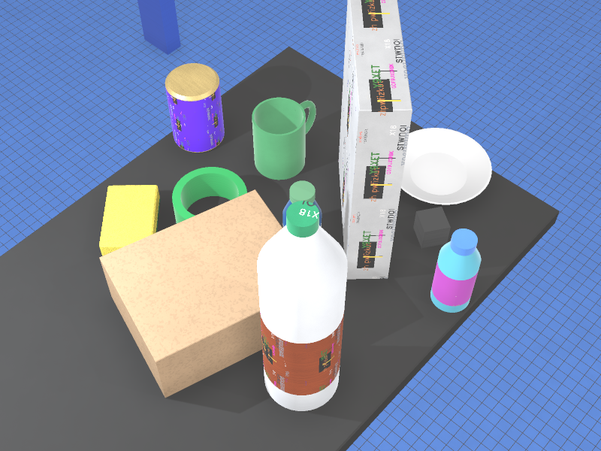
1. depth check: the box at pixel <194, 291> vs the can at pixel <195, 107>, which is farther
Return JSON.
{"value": "can"}
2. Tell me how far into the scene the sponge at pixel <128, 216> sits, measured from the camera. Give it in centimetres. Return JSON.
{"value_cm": 112.9}
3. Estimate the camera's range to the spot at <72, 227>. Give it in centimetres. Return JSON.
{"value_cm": 115.7}
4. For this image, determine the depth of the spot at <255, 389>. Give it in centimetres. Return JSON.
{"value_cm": 101.1}
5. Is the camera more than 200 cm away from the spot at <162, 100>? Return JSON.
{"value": true}
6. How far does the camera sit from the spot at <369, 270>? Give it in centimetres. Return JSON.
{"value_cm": 109.2}
